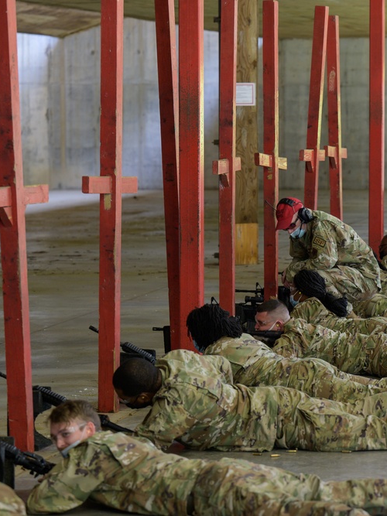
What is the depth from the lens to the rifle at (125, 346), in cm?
1194.3
